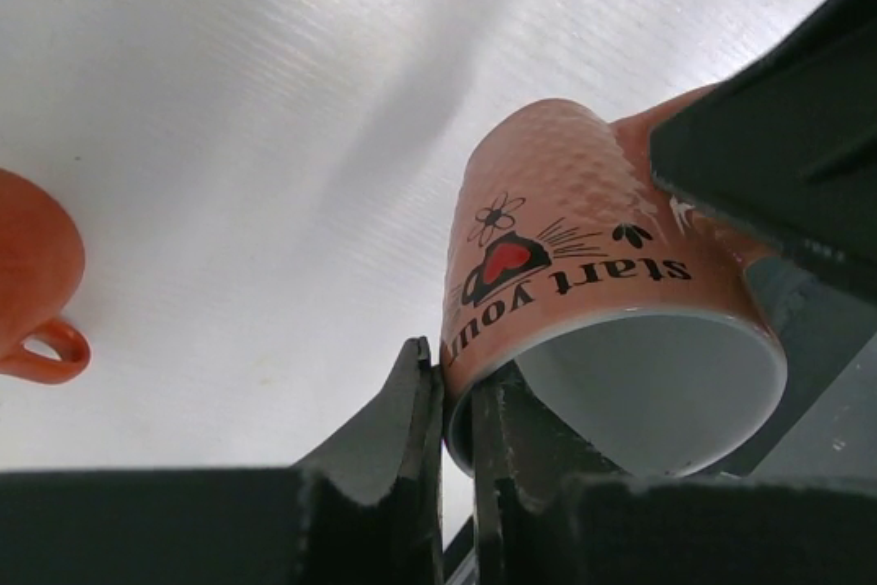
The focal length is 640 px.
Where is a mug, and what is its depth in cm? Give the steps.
Location: (15, 257)
Edge pixels: (17, 175), (17, 376)
Apparent size = 376 - 175 = 201 px
True size: about 6.8 cm
Distance from the camera = focal length * true size / apparent size = 640 * 6.8 / 201 = 21.7 cm
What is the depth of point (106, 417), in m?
0.268
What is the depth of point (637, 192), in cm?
12.9
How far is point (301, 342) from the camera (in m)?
0.276
